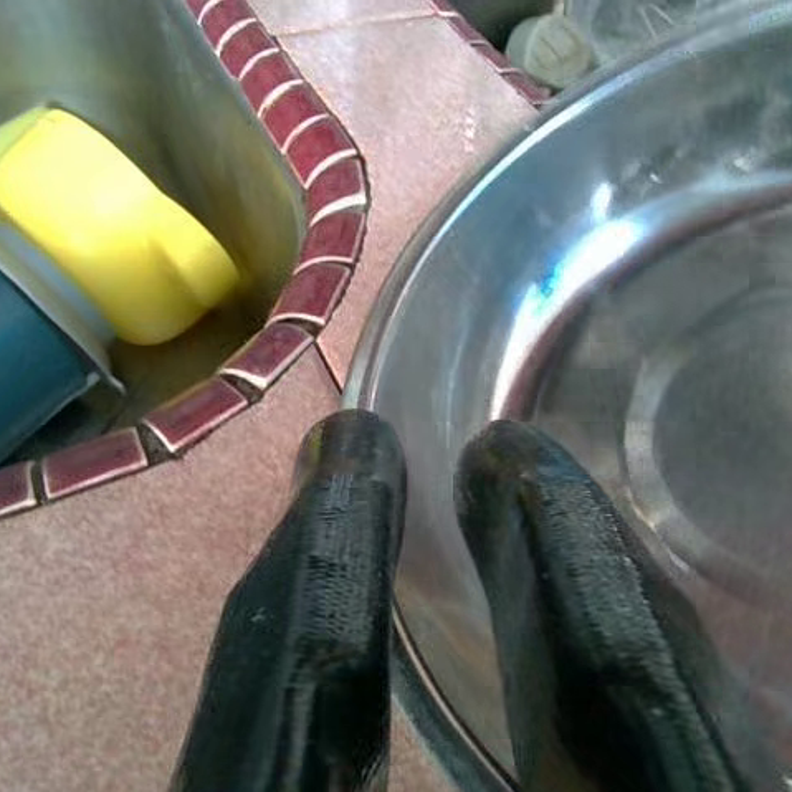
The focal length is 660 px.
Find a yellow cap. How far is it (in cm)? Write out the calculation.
Position in the image: (134, 250)
Opposite edges: (66, 272), (155, 185)
Apparent size = √((155 - 66)² + (272 - 185)²) = 124 px
Physical size ≈ 4.9 cm
Distance from the camera = focal length · physical size / apparent size = 660 · 4.9 / 124 = 26.1 cm
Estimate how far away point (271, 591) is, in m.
0.06
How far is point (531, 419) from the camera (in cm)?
14.7
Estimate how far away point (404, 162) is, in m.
0.18
